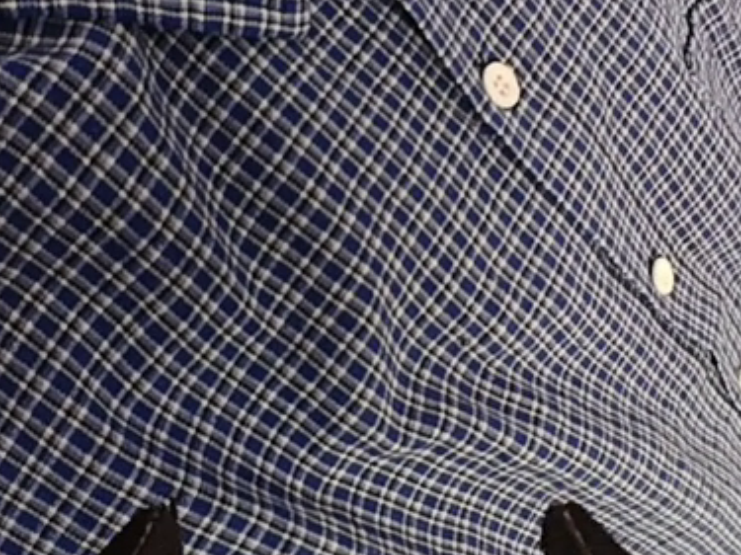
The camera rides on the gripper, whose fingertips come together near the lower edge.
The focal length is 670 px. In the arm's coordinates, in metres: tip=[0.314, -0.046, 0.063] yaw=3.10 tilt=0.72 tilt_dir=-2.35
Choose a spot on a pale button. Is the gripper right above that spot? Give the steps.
Pale button: at (502, 83)
Where the gripper would land: (230, 444)
Error right in the image ≈ 0.082 m
Error up in the image ≈ 0.091 m
Image right, in the arm's axes = (cos(yaw), sin(yaw)) = (cos(3.10), sin(3.10)) = (-0.999, 0.042)
Image up, in the arm's axes = (-sin(yaw), cos(yaw)) = (-0.042, -0.999)
Move = error right · image right + error up · image up = 0.082 · (-0.999, 0.042) + 0.091 · (-0.042, -0.999) = (-0.086, -0.087) m
Goal = tip + move = (0.314, -0.046) + (-0.086, -0.087) = (0.228, -0.133) m
Distance to move = √((-0.086)² + (-0.087)²) = 0.122 m
Lined up (within 0.02 m)? 0.122 ≥ 0.02, so no
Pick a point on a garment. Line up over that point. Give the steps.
Garment: at (441, 192)
Where the gripper would land: (230, 444)
Error right in the image ≈ 0.060 m
Error up in the image ≈ 0.060 m
Image right, in the arm's axes = (cos(yaw), sin(yaw)) = (cos(3.10), sin(3.10)) = (-0.999, 0.042)
Image up, in the arm's axes = (-sin(yaw), cos(yaw)) = (-0.042, -0.999)
Move = error right · image right + error up · image up = 0.060 · (-0.999, 0.042) + 0.060 · (-0.042, -0.999) = (-0.062, -0.057) m
Goal = tip + move = (0.314, -0.046) + (-0.062, -0.057) = (0.252, -0.103) m
Distance to move = √((-0.062)² + (-0.057)²) = 0.084 m
Lined up already (within 0.02 m)? 0.084 ≥ 0.02, so no
